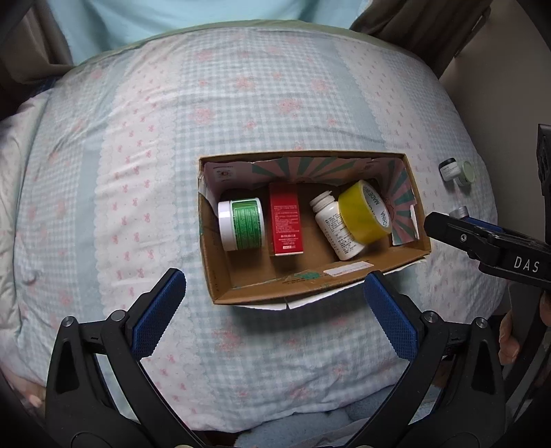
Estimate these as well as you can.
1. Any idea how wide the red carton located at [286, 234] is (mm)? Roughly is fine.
42 mm
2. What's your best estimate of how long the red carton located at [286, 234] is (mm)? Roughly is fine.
105 mm
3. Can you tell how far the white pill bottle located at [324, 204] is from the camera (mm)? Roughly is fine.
316 mm
